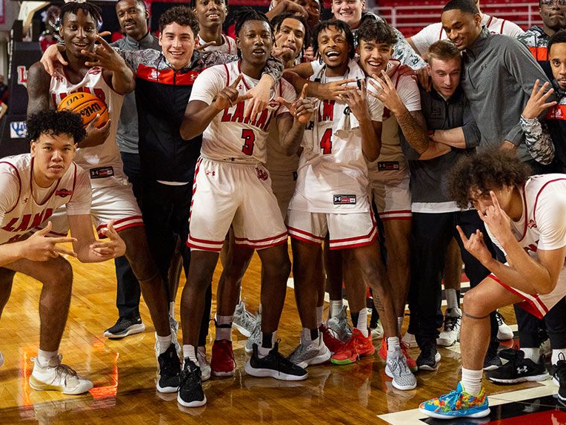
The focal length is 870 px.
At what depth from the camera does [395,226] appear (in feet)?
16.6

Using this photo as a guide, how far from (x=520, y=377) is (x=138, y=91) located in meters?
2.66

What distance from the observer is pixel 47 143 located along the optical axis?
4203 millimetres

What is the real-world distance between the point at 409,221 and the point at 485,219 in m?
1.42

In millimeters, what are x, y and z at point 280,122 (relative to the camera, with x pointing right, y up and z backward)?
(-14, 503, -4841)

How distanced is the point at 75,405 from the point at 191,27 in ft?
6.93

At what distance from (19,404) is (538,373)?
8.96ft

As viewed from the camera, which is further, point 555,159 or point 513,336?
point 513,336

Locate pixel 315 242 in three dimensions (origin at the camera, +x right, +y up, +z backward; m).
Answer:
(0.19, -0.17, -4.89)

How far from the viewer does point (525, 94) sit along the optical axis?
457 centimetres

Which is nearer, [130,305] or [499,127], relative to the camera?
[499,127]

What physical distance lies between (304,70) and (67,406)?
219 cm

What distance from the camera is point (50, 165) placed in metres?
4.21

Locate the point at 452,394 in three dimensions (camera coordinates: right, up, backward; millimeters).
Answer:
(807, -868, -4142)

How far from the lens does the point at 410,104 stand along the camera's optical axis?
15.7 feet

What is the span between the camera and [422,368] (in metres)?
4.87

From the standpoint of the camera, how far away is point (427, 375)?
15.7 ft

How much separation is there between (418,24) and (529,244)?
18.5 meters

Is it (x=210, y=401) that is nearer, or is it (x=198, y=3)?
(x=210, y=401)

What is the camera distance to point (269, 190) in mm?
4864

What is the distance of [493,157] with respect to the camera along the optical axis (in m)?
3.65
